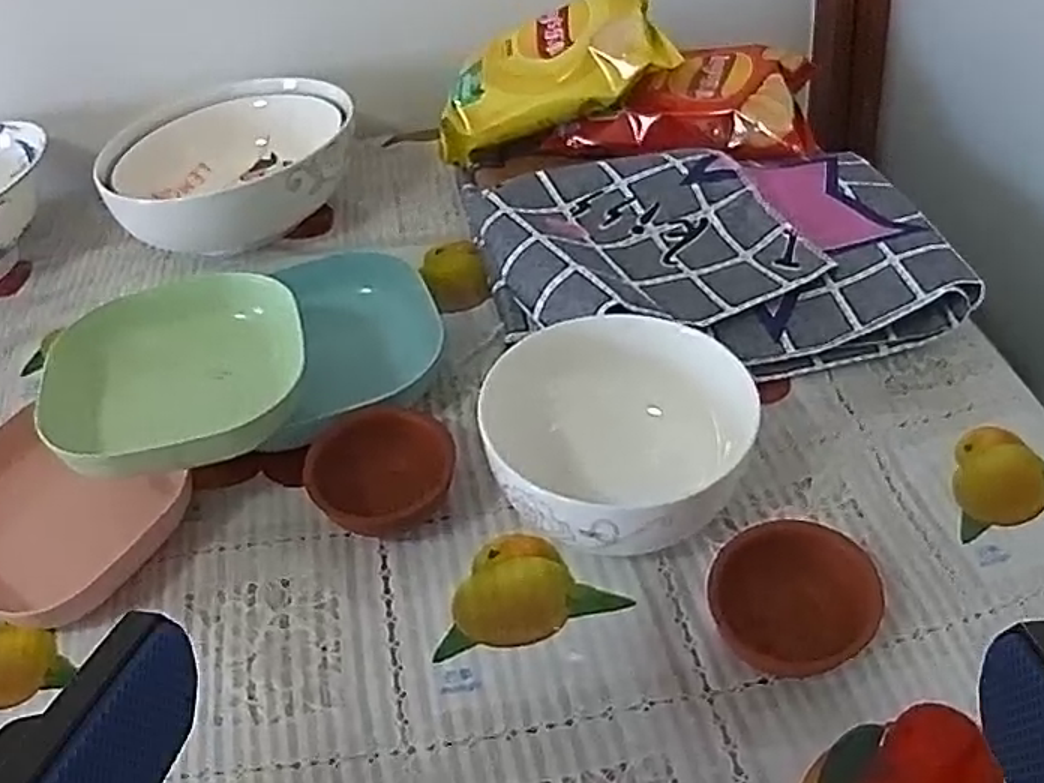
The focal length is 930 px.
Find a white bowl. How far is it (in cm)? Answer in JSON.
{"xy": [617, 423], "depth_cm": 44.2}
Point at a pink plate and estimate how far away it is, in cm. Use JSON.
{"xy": [33, 539], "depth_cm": 40.6}
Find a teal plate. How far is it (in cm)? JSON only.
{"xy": [375, 335], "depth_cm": 52.6}
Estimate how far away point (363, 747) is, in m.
0.33
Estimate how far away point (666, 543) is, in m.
0.38
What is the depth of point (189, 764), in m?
0.32
